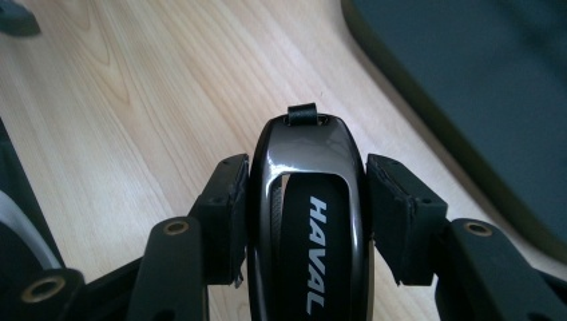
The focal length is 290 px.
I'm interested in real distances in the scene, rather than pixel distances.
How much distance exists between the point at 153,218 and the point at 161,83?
0.335 feet

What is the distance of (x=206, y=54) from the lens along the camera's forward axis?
222mm

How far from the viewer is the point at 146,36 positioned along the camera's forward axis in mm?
232

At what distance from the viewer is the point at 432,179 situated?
7.34 inches

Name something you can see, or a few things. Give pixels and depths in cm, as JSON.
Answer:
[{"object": "glossy black car key fob", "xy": [310, 201], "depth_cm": 8.2}, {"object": "tray", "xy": [482, 86], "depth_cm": 19.1}]

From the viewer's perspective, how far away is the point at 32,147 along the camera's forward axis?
0.229m

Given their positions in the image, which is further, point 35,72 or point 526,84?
point 35,72

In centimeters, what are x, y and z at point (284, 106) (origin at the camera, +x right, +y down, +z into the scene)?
(0.1, -3.8, 20.7)

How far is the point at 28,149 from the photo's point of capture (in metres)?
0.230

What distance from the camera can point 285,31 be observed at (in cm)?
21.7

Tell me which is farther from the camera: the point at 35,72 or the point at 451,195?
the point at 35,72

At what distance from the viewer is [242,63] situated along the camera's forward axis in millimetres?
217

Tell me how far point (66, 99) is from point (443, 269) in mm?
279

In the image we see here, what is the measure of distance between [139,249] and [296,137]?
0.173m

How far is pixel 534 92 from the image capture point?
0.186 meters

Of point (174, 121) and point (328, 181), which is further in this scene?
point (174, 121)

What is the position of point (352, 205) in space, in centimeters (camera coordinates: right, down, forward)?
(1.9, 1.3, 8.2)
